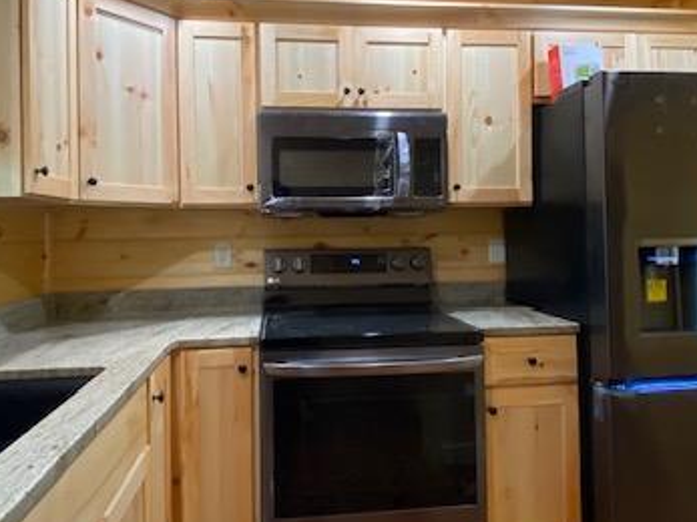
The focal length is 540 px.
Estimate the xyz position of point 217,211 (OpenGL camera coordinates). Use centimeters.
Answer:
(-61, 24, -245)

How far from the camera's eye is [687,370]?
1.94m

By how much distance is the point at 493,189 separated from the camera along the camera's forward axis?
2331mm

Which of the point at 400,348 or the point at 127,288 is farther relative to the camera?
the point at 127,288

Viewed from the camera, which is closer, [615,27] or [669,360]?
[669,360]

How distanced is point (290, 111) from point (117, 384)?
1.25m

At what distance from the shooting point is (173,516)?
1.90 metres

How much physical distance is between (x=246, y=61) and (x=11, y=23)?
90cm

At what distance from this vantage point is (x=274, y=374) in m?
1.83

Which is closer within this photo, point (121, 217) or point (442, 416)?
point (442, 416)

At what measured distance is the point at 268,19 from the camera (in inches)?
85.1

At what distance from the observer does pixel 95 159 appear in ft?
6.13

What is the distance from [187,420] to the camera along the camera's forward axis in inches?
74.2

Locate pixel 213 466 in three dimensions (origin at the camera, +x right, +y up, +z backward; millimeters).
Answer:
(-479, -715, -1914)

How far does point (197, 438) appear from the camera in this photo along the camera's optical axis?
6.23 feet

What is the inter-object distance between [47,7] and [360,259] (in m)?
1.54

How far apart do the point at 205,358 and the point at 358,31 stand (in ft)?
4.78

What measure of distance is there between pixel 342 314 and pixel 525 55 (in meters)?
1.39

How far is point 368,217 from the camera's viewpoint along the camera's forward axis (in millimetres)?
2520

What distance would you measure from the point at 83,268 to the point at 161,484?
1.10 m

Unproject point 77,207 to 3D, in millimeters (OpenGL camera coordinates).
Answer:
(-1201, 242, -2306)
